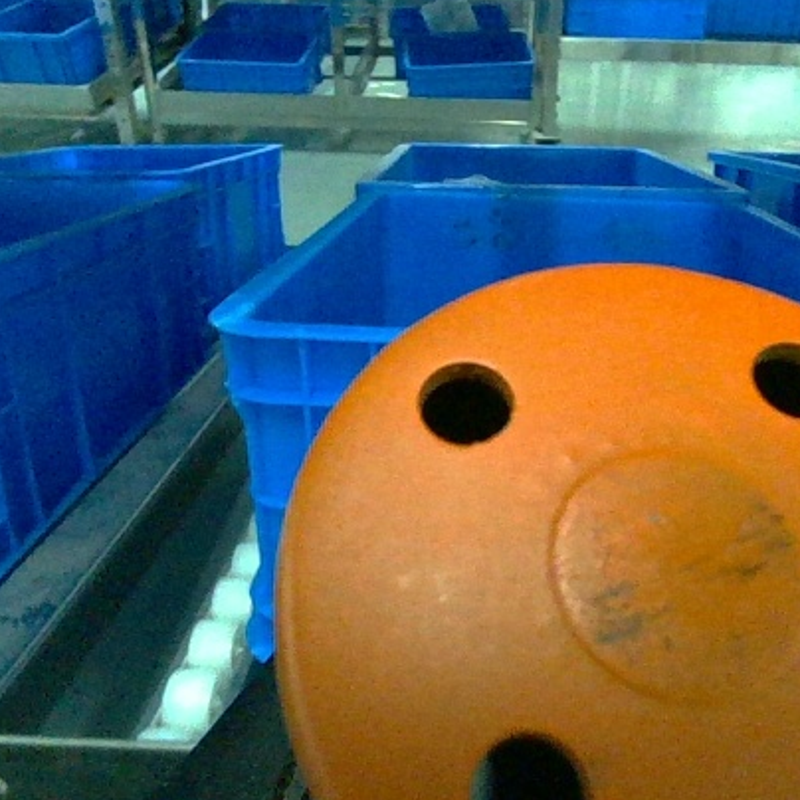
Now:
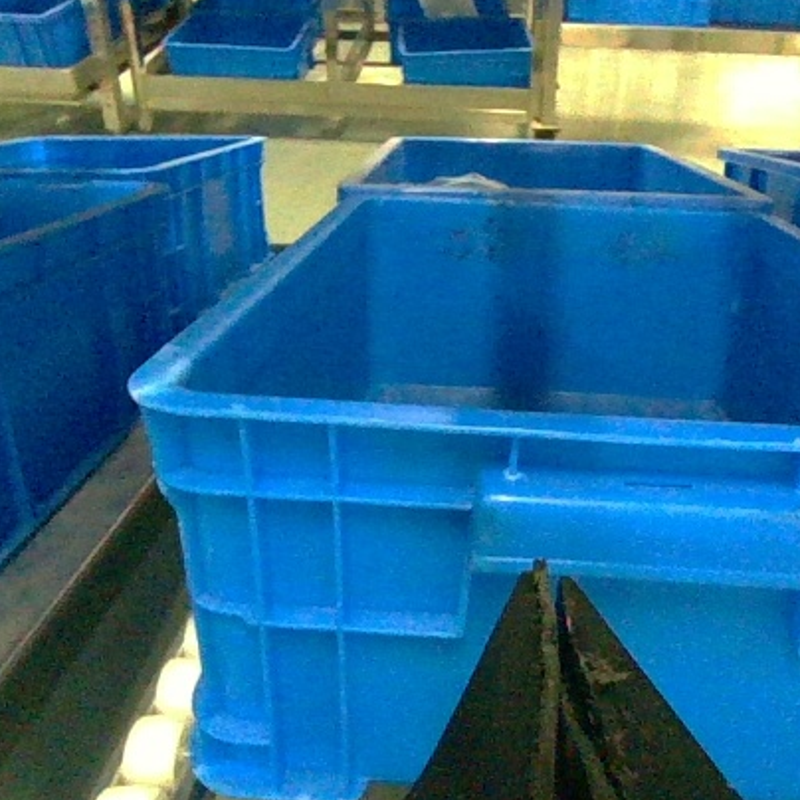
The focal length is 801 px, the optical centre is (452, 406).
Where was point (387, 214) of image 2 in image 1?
[401, 207]
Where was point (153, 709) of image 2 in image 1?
[210, 616]
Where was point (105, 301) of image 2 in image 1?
[151, 285]
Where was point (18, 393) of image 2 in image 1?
[83, 358]
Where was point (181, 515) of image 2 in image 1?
[248, 426]
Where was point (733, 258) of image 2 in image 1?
[715, 243]
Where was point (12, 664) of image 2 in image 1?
[94, 574]
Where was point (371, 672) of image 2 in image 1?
hidden
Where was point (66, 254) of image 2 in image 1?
[120, 240]
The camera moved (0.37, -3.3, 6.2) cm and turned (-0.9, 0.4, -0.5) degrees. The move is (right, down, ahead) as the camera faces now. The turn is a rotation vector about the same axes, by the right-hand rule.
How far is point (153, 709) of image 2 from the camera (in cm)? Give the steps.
Match in image 1: (210, 616)
Lens distortion: small
Corrected for the turn = (210, 616) rotated by (0.9, -0.4, 0.5) degrees = (203, 601)
Parallax in y = 601 - 709 = -108 px
Pixels from centre = 601 - 406 = 195 px
Depth = (focal length · move down - pixels from centre · move ahead) / parallax = (801 · (-3.3) - 195 · 6.2) / (-108) = (-2643.3 - 1209) / (-108) = -3852.3 / (-108) = 35.7 cm
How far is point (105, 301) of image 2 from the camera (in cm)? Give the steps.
Match in image 1: (151, 285)
Lens distortion: small
Corrected for the turn = (151, 285) rotated by (0.9, -0.4, 0.5) degrees = (145, 269)
Parallax in x = 145 - 105 = 40 px
Pixels from centre = 145 - 452 = -307 px
Depth = (focal length · move right - pixels from centre · move ahead) / parallax = (801 · 0.37 - (-307) · 6.2) / 40 = (296.37 - (-1903.4)) / 40 = 2199.77 / 40 = 55.0 cm
